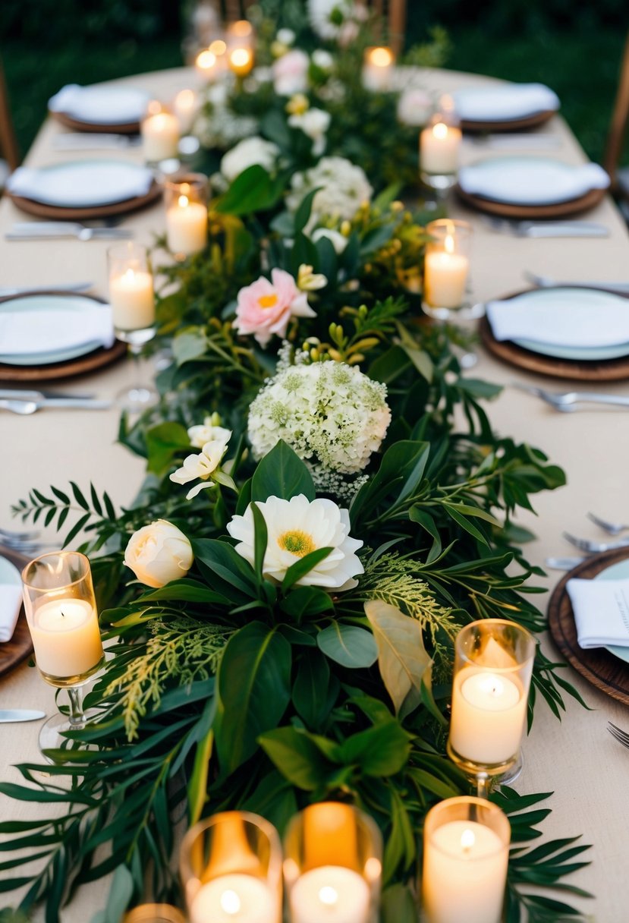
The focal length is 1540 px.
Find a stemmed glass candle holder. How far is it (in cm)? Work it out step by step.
Position in the image: (63, 632)
Edge pixels: (59, 551), (68, 745)
Apparent size = sqrt((68 - 59)**2 + (745 - 551)**2) = 194 px
Physical size ~ 19.1 cm
Depth = focal length * physical size / apparent size = 1540 * 19.1 / 194 = 151.6 cm
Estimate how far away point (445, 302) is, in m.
2.28
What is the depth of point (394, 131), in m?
2.99
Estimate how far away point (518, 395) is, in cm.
224.8
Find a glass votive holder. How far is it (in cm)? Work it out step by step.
Position in the image: (490, 696)
Edge pixels: (480, 790), (499, 619)
Apparent size = sqrt((499 - 480)**2 + (790 - 619)**2) = 172 px
Physical size ~ 15.9 cm
Depth = focal length * physical size / apparent size = 1540 * 15.9 / 172 = 142.4 cm
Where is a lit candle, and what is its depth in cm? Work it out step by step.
Position in the image: (487, 716)
Edge pixels: (486, 669), (489, 765)
Apparent size = sqrt((489 - 486)**2 + (765 - 669)**2) = 96 px
Physical size ~ 8.8 cm
Depth = focal length * physical size / apparent size = 1540 * 8.8 / 96 = 141.2 cm
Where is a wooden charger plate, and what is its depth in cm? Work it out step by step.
Position in the image: (88, 209)
Edge pixels: (14, 204), (159, 195)
Apparent size = sqrt((159 - 14)**2 + (204 - 195)**2) = 145 px
Physical size ~ 27.4 cm
Depth = focal length * physical size / apparent size = 1540 * 27.4 / 145 = 291.0 cm
